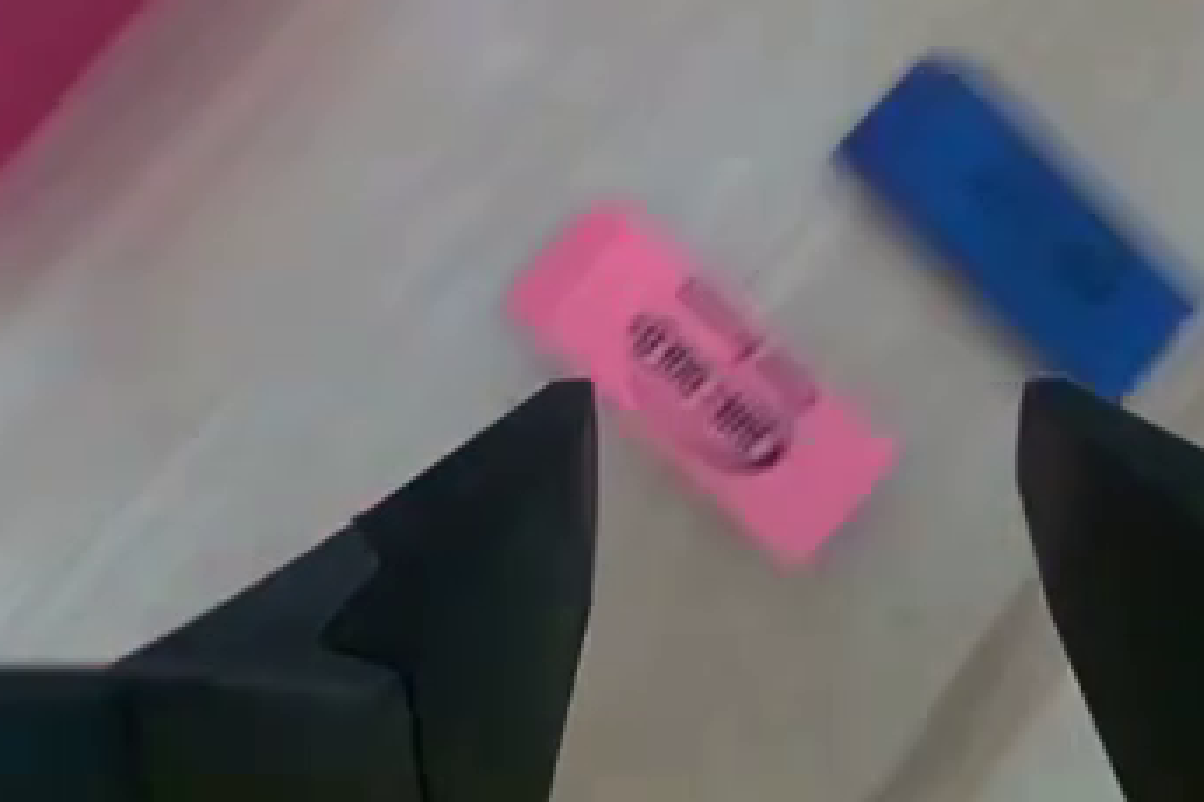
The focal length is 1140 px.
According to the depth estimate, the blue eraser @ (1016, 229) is 5.9 inches from the camera.
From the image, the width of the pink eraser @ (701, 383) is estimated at 0.7 inches.
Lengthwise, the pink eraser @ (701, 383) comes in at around 2.0 inches.
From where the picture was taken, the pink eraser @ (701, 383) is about 5.6 inches away.
